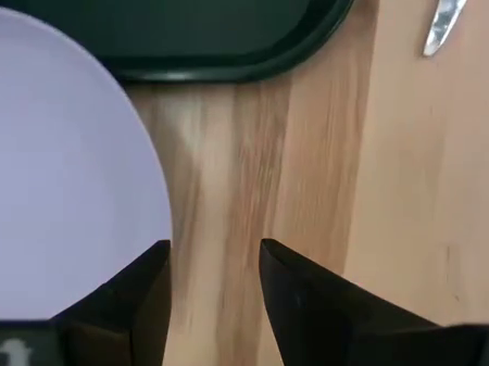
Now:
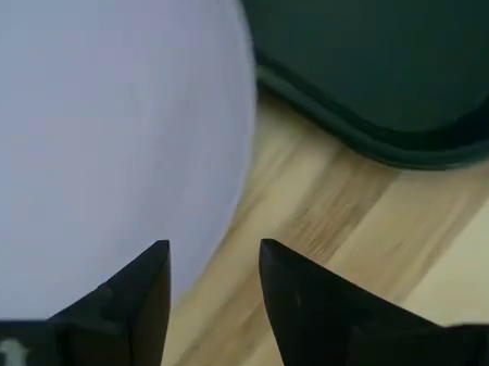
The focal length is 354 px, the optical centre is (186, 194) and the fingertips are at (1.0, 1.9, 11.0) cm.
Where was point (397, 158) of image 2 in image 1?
[279, 66]
